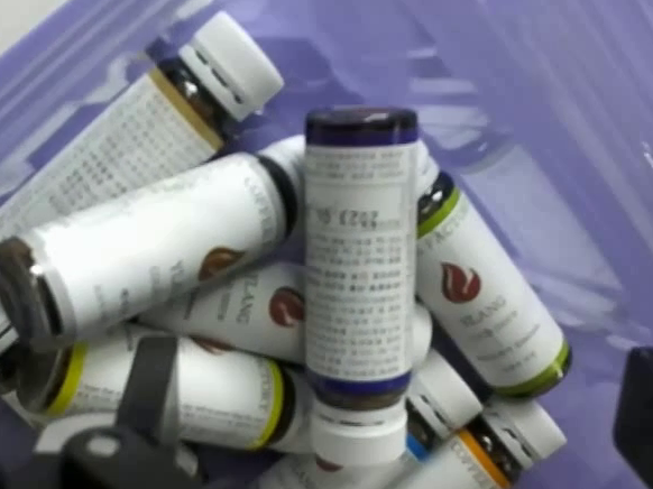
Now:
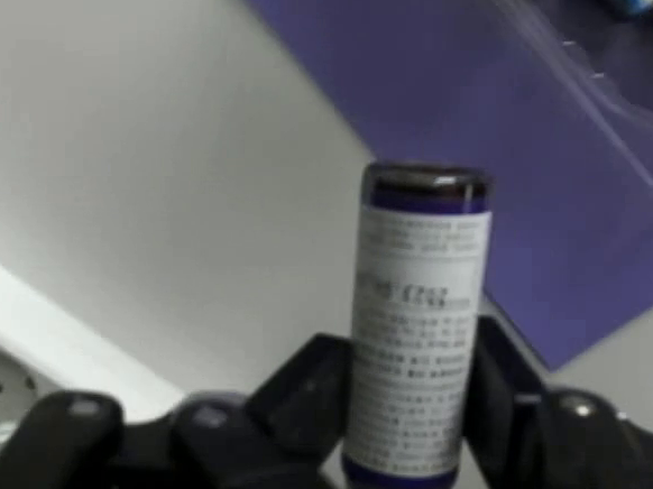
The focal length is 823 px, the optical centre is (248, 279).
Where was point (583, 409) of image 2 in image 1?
on the gripper
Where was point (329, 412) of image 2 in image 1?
on the gripper
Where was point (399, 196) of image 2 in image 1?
moved
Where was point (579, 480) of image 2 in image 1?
on the gripper
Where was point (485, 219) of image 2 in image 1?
moved
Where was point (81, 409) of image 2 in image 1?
on the gripper
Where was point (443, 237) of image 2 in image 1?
moved
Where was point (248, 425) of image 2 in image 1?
on the gripper
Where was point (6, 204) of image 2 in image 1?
out of view
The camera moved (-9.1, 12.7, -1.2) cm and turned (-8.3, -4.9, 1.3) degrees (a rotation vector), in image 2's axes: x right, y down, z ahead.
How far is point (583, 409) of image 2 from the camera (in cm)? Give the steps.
Same point in image 1: it moves with the camera, so can't triangulate
Depth by eye ~ 12.6 cm
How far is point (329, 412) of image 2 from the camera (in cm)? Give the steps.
Same point in image 1: it moves with the camera, so can't triangulate
Depth by eye ~ 13.1 cm
